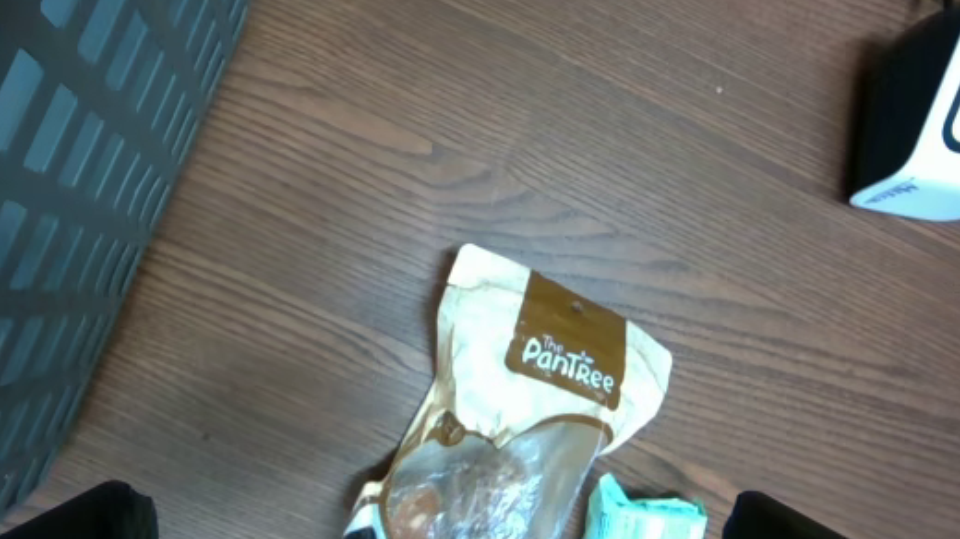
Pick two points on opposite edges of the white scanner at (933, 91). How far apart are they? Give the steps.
Real size ≈ 13.2 cm
Opposite edges: (933, 15), (933, 220)
Size in the image = 220 - 15 = 205 px
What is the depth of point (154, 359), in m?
0.351
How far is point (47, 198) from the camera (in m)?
0.199
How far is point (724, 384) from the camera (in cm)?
39.8
